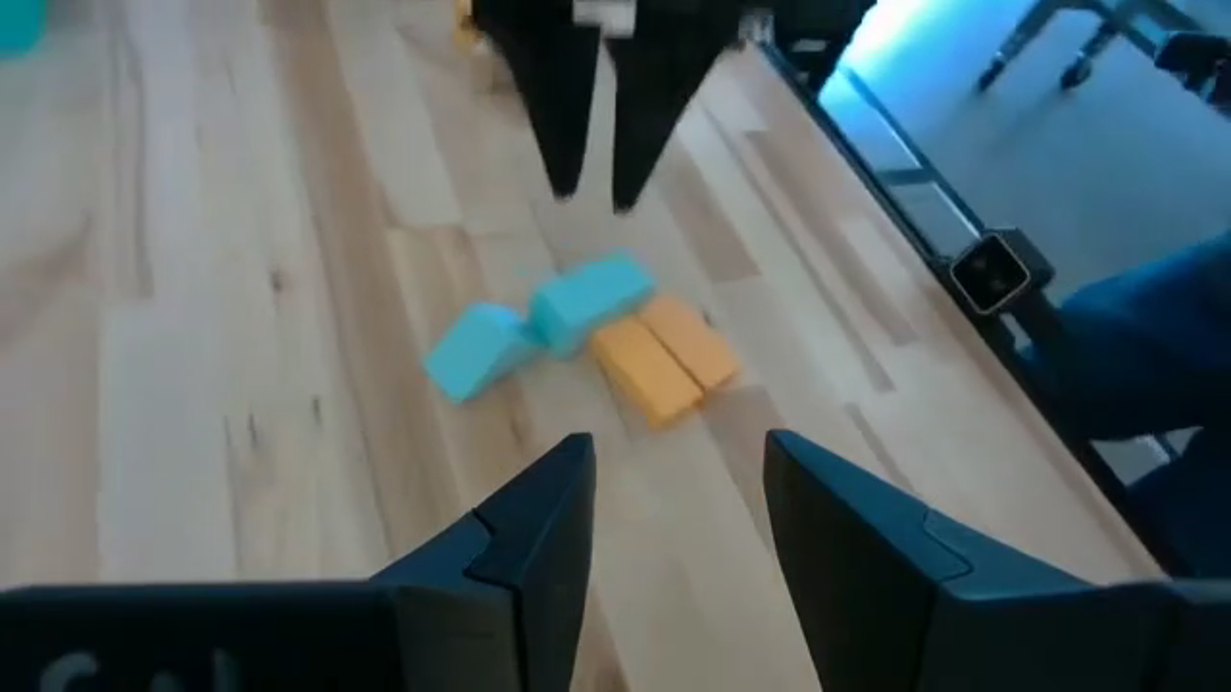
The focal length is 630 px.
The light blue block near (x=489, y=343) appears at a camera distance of 30 cm.
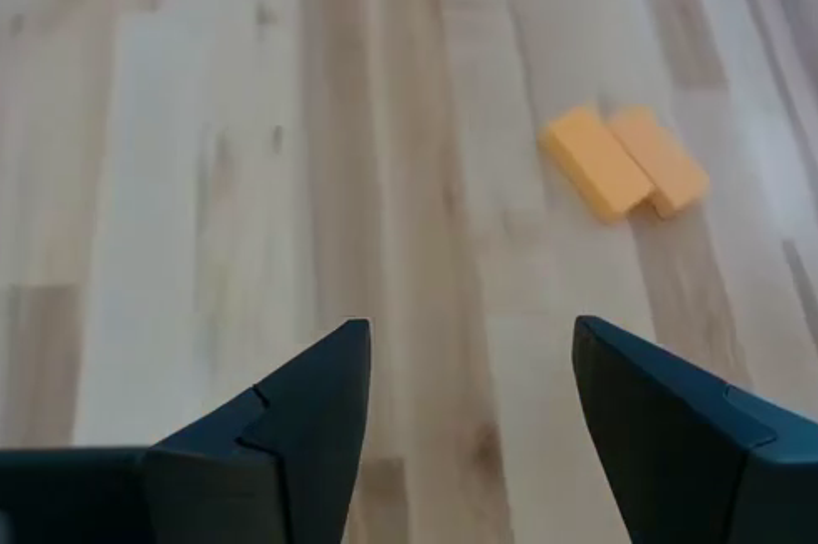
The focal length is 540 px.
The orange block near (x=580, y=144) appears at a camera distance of 28 cm.
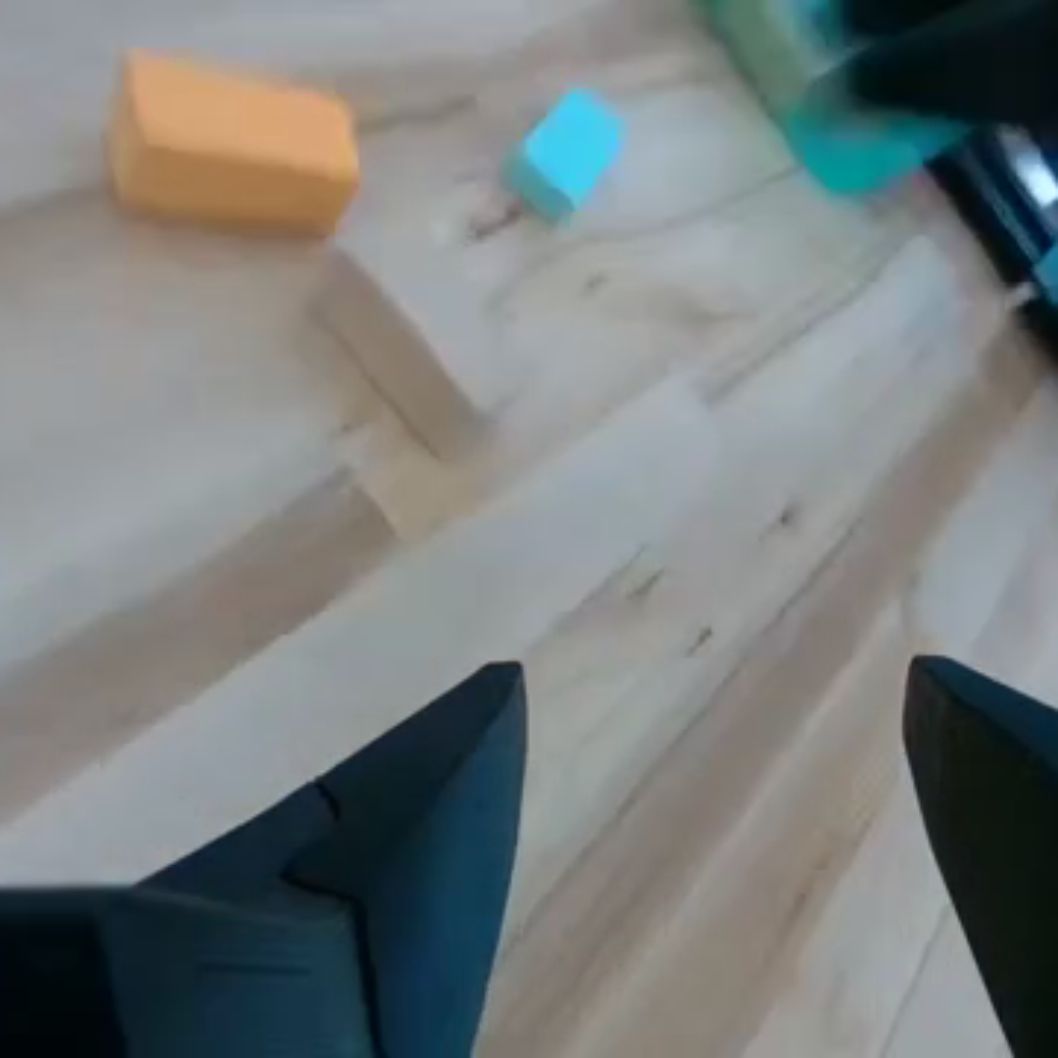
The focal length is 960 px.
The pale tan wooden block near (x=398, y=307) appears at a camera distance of 28 cm.
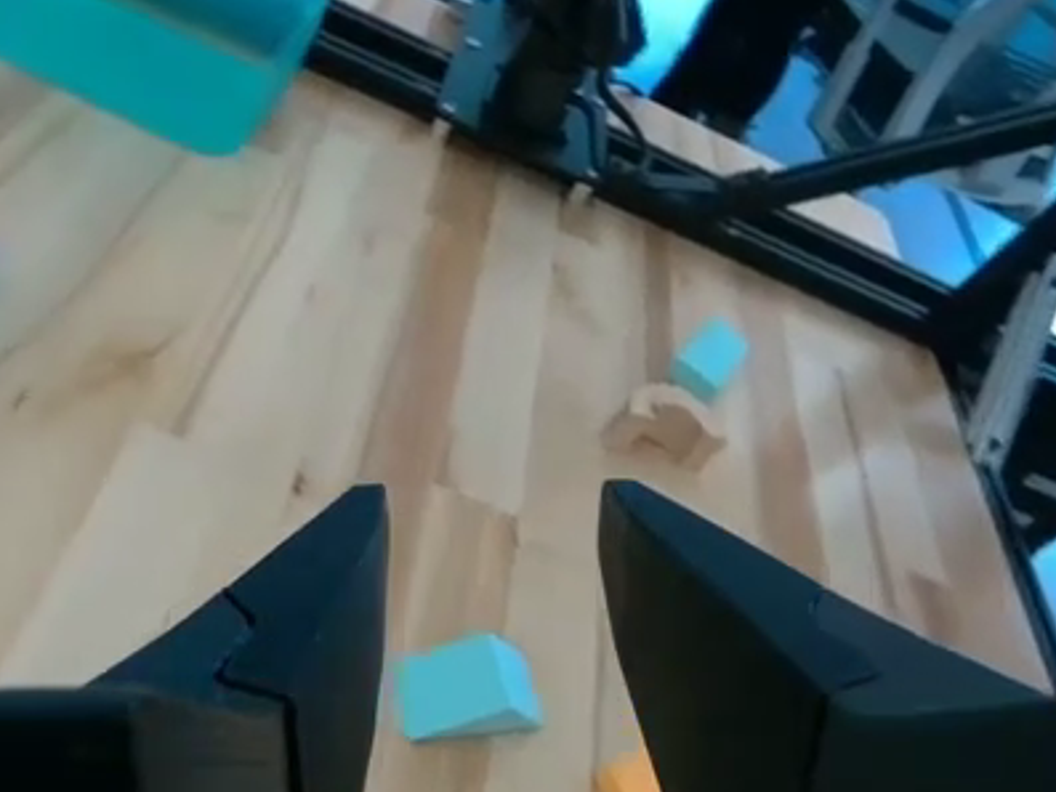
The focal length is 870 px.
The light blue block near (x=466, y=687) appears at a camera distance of 32 cm.
